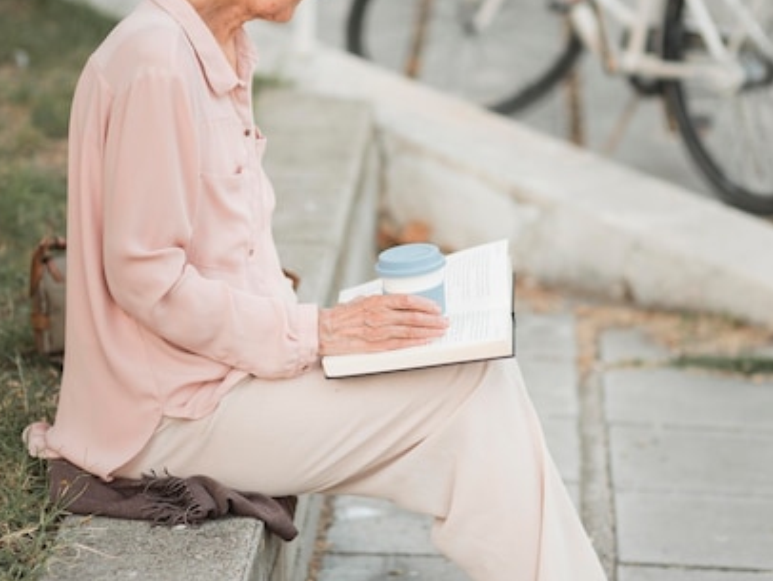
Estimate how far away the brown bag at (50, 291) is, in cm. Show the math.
Opposite edges: (48, 238), (46, 356)
Physical size ≈ 23.0 cm
Apparent size = √((48 - 46)² + (356 - 238)²) = 118 px
Focal length ≈ 1960 px
Distance = focal length · physical size / apparent size = 1960 · 23.0 / 118 = 382.0 cm
